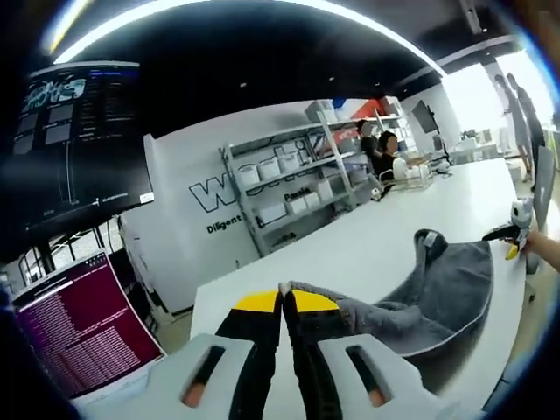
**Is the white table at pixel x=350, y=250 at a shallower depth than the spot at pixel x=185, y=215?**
yes

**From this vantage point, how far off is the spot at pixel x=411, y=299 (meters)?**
0.324 m

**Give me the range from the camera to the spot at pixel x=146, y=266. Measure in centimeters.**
184.2 cm

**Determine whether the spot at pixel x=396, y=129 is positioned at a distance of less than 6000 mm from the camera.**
yes

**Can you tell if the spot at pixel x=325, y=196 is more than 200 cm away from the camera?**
yes

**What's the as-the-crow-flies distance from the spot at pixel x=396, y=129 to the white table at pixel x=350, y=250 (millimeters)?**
4224 mm

